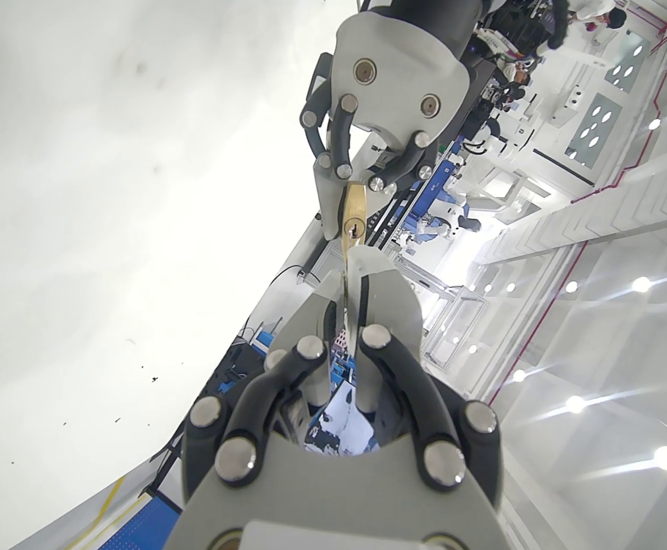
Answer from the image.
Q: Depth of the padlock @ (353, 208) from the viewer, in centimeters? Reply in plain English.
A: The camera sees the padlock @ (353, 208) at a depth of 16 cm.
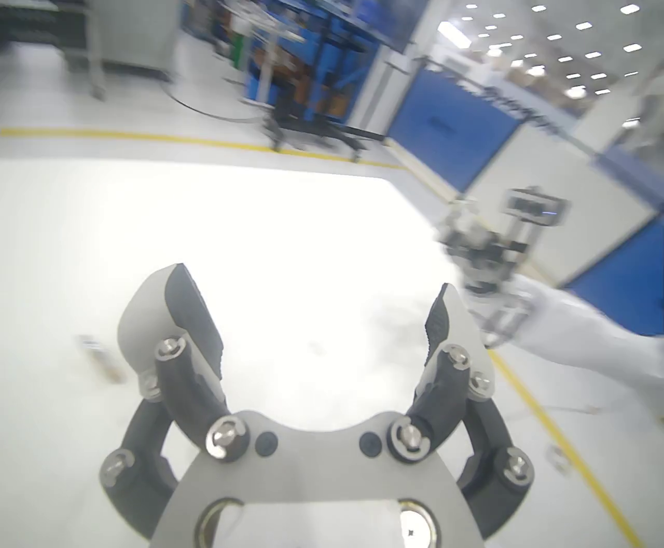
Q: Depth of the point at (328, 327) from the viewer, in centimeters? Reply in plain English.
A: The camera sees the point at (328, 327) at a depth of 39 cm.
